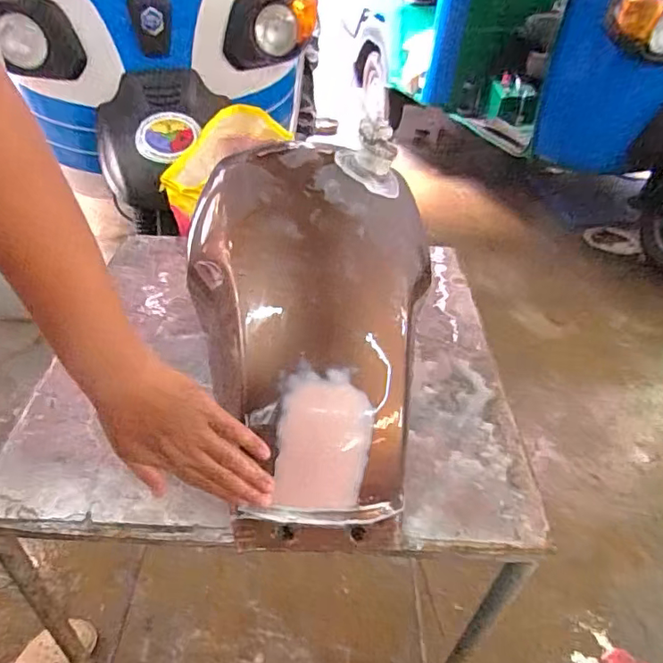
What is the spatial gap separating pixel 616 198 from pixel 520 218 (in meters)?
0.395

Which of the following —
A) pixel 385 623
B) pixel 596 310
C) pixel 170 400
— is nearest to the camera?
pixel 170 400

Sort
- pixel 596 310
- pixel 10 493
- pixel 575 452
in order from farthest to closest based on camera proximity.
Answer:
1. pixel 596 310
2. pixel 575 452
3. pixel 10 493

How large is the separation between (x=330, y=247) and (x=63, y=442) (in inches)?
14.65

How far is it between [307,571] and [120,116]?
1.364 metres

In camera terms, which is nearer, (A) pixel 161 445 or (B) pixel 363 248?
(A) pixel 161 445

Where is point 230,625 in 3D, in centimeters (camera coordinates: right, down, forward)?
(-22.1, 64.3, 107.8)

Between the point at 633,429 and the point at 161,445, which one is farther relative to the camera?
the point at 633,429

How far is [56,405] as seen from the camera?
621 mm

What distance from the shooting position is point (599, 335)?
194.2 cm

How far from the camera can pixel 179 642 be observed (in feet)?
3.398

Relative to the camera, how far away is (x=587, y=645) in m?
1.114

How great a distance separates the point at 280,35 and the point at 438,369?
4.526ft

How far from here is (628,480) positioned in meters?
1.475

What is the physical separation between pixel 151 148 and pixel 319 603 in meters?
1.289

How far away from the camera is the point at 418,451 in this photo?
0.597 metres

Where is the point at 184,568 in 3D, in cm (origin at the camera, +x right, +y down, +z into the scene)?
(-34.6, 55.8, 116.4)

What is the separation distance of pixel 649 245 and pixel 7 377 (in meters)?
2.486

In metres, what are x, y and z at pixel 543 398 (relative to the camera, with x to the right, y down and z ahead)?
(0.652, 0.219, 1.676)

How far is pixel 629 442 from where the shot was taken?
158.3cm

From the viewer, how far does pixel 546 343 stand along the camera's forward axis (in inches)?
74.71

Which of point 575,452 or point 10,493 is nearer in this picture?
point 10,493

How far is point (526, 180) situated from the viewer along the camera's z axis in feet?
8.825
